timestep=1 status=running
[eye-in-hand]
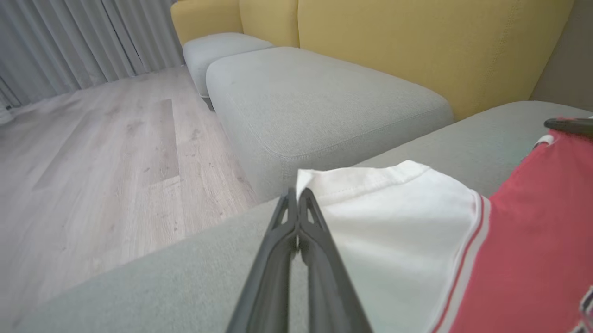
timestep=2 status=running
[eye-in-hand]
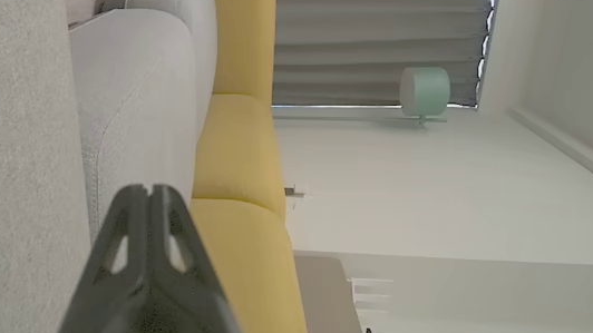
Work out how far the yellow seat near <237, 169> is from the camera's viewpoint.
1.973 metres.
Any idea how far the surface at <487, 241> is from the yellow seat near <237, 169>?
1.019 metres.
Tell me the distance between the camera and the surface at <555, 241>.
2.399 metres.
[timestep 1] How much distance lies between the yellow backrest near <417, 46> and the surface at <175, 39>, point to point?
3.036 metres.
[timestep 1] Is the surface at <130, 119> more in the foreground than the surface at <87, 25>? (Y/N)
Y.
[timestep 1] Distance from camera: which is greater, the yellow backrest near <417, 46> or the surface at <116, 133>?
The surface at <116, 133>.
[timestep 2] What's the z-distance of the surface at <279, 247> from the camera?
1.614 metres.
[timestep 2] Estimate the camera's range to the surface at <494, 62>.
3.897 metres.
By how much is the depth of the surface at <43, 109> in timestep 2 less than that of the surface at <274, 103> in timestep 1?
0.353 metres.
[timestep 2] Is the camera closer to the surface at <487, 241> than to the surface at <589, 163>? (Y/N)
Y.
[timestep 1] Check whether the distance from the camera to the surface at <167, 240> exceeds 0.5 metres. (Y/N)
Y.
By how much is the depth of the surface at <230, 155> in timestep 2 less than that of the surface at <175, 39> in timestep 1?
0.628 metres.
